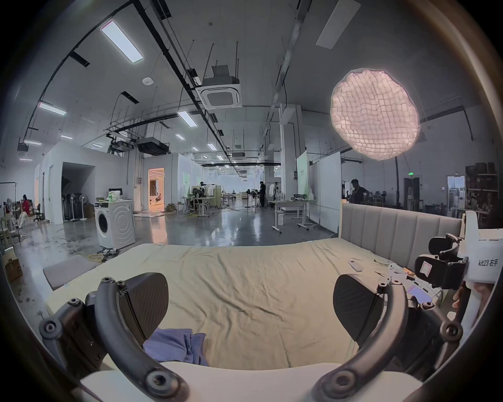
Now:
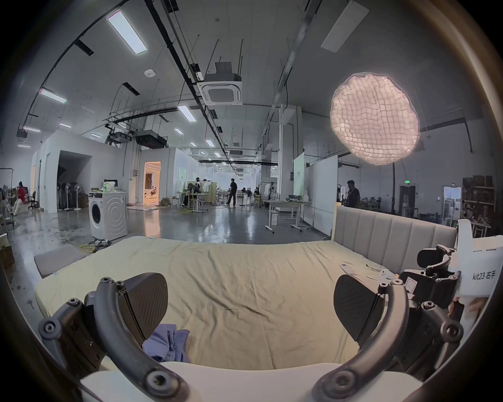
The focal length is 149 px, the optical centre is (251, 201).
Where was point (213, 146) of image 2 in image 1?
[215, 149]
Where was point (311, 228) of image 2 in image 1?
[317, 226]
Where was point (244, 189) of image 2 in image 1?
[248, 191]
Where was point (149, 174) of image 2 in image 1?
[153, 181]
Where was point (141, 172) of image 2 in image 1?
[145, 179]
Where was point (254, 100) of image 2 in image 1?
[253, 102]
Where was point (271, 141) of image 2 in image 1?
[272, 141]
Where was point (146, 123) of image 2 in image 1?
[147, 130]
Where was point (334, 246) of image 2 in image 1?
[342, 243]
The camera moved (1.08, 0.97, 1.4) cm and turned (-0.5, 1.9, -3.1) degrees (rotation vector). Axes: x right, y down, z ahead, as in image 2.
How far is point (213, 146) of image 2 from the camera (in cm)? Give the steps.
In image 1: (215, 149)
Lens distortion: small
With the camera's turn undone = (215, 149) rotated by (0.5, -1.9, 3.1) degrees = (213, 145)
Shift in y = 145 - 146 = -1 px, too small to triangulate
Depth: about 771.0 cm
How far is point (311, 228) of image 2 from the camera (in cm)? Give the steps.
In image 1: (317, 226)
Lens distortion: small
With the camera's turn undone = (317, 226) rotated by (0.5, -1.9, 3.1) degrees = (310, 228)
Shift in x = 310 - 311 = -1 px, too small to triangulate
Depth: about 382.1 cm
